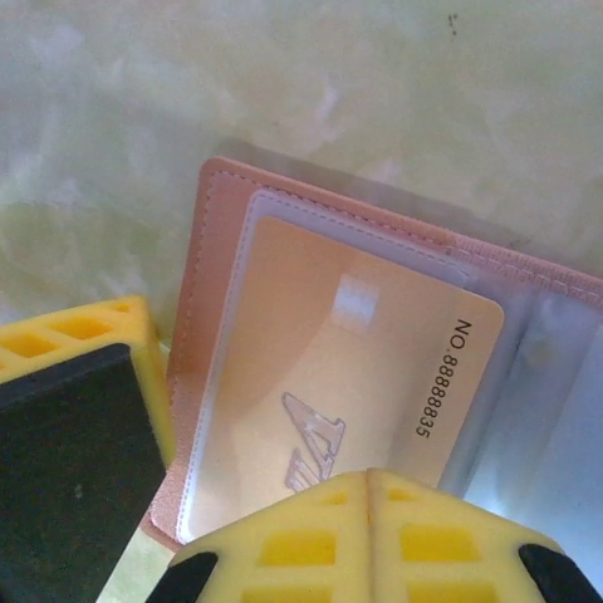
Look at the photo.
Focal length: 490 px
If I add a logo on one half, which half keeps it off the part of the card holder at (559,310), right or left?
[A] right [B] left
B
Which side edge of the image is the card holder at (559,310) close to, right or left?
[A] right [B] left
A
